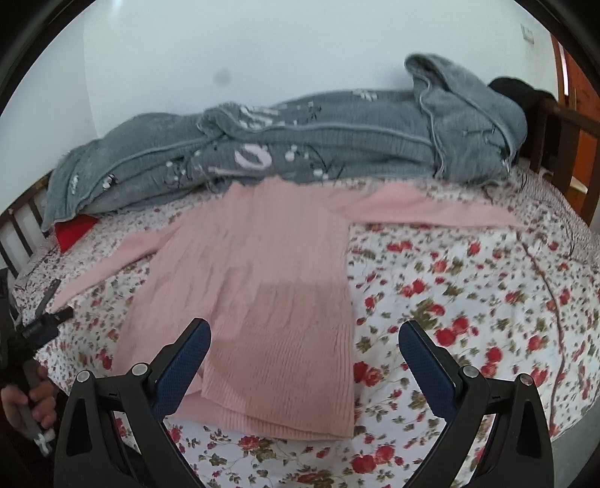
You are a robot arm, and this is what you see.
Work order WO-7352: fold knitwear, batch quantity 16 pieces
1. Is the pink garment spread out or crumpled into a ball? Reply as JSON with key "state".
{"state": "spread out"}
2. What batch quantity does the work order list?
The work order lists a batch quantity of 16 pieces.
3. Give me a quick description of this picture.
A pink ribbed sweater is laid out on a bed with a floral sheet, with a grey-blue blanket bunched up behind it and gripper jaws in the foreground.
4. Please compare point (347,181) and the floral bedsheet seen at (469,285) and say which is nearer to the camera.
floral bedsheet seen at (469,285)
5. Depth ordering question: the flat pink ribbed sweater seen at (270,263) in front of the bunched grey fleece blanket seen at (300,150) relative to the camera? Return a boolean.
True
